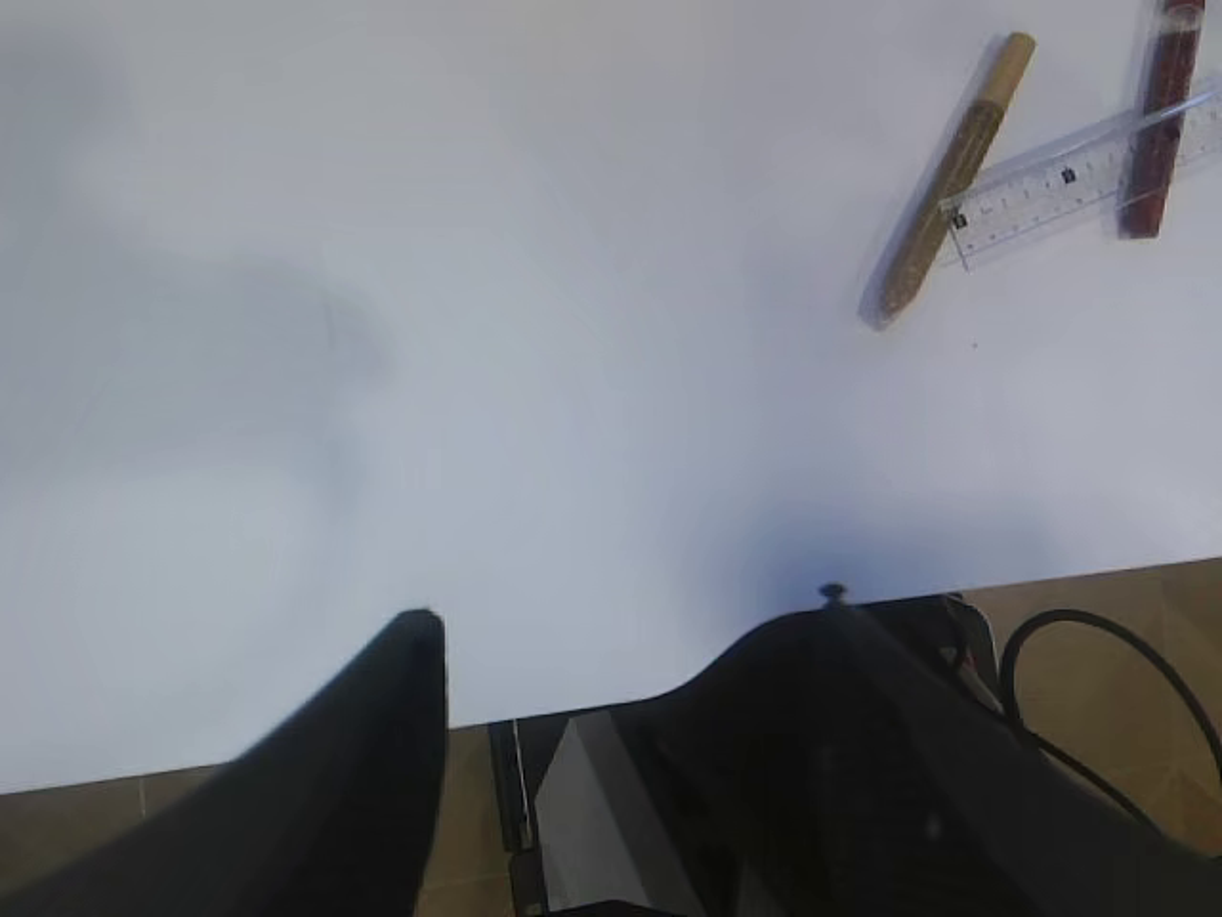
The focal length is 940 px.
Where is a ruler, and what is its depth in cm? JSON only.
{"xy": [1028, 195], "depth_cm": 38.4}
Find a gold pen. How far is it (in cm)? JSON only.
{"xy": [982, 123], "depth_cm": 37.1}
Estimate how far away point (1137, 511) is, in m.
0.391
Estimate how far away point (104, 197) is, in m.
0.333
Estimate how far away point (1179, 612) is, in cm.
129.2
